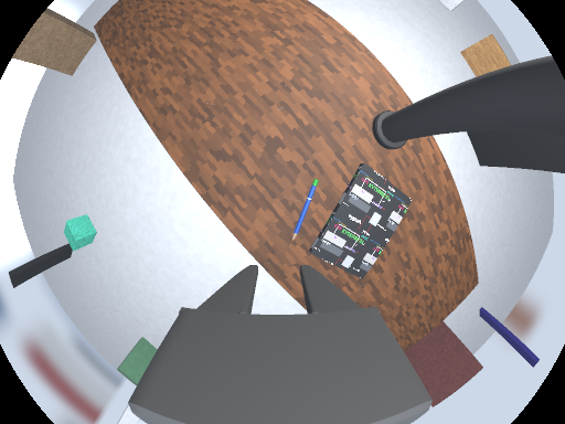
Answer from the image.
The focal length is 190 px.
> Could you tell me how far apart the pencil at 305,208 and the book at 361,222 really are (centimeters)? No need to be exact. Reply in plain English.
I get 13 cm.
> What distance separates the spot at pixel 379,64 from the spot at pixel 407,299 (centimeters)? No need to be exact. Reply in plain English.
My estimate is 66 cm.
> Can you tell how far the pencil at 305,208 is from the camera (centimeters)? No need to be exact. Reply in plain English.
The pencil at 305,208 sits about 40 cm away.
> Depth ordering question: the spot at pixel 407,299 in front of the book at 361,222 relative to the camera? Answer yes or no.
No
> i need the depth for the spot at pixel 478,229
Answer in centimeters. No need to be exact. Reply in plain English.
The spot at pixel 478,229 sits about 114 cm away.
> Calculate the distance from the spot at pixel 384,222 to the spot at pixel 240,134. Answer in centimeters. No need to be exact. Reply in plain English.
37 cm or so.
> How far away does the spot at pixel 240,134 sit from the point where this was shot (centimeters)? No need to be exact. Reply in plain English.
I'd estimate 38 cm.
